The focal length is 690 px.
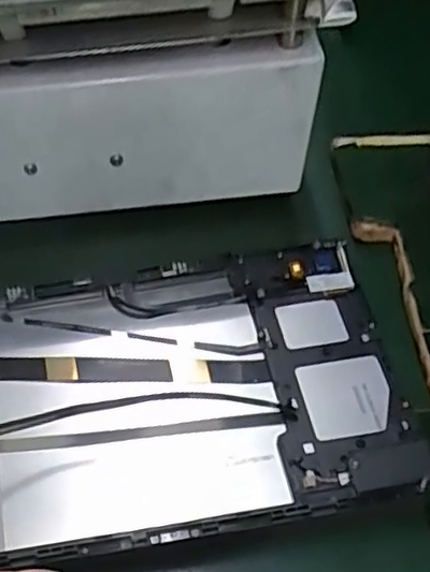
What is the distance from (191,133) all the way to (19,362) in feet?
0.508

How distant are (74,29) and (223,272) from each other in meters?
0.134

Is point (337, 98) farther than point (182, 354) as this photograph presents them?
Yes

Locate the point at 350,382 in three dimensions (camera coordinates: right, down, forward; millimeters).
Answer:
(65, 48, 335)

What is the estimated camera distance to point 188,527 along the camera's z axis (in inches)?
11.17

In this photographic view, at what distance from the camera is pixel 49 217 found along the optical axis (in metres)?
0.417

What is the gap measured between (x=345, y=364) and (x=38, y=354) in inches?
5.98

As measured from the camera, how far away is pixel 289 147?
409mm

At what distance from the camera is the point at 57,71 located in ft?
1.154

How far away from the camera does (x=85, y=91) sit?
363mm

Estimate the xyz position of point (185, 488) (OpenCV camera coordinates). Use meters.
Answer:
(-0.014, 0.101, 0.331)

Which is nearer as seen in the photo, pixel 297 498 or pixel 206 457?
pixel 297 498

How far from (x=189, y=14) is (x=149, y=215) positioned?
0.119 metres

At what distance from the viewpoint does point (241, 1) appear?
13.43 inches

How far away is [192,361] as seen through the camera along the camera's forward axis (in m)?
0.338

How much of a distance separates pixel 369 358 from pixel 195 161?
149mm

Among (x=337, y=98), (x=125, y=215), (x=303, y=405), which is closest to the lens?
(x=303, y=405)

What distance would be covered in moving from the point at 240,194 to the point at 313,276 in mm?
83

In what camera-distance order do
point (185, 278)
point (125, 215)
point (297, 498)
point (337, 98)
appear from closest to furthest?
1. point (297, 498)
2. point (185, 278)
3. point (125, 215)
4. point (337, 98)

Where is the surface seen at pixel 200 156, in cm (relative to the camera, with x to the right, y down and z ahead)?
(-0.9, -6.9, 40.3)

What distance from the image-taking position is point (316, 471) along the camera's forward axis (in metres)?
0.300

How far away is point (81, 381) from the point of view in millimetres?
328
